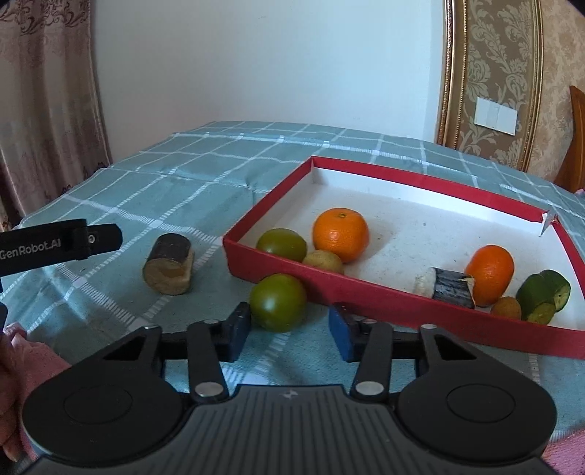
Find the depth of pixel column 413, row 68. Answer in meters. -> That's 0.627 m.
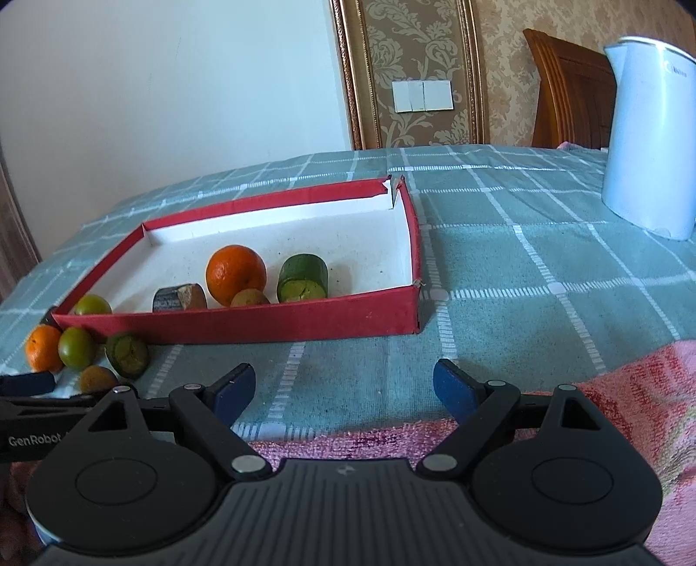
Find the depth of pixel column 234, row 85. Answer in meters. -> That's 0.703 m.
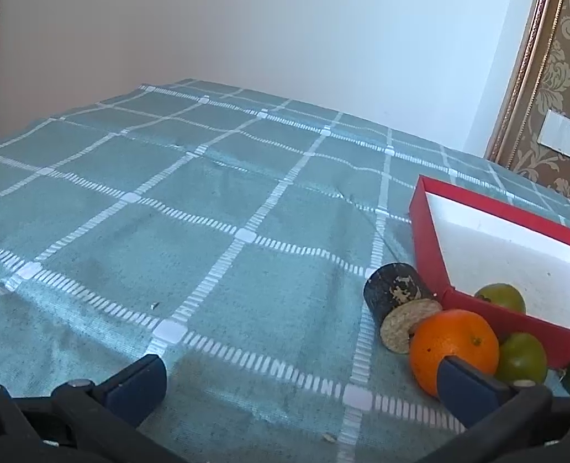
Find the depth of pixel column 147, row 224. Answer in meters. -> That's 0.246 m.
